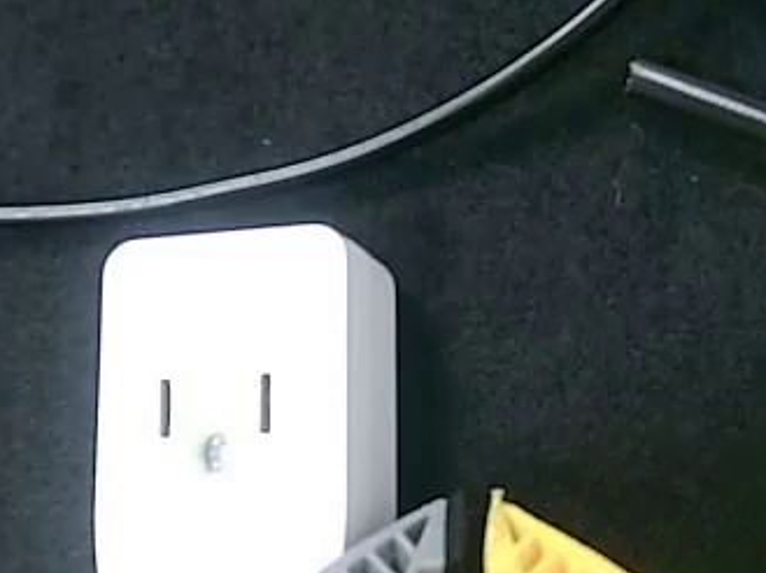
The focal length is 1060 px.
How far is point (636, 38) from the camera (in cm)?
13.5
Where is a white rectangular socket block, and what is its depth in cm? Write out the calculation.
Position in the image: (245, 462)
Opposite edges: (96, 454), (394, 454)
Apparent size = 394 - 96 = 298 px
True size: about 3.1 cm
Depth = focal length * true size / apparent size = 1060 * 3.1 / 298 = 11.0 cm
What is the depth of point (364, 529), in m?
0.112
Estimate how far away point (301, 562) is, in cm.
10.6
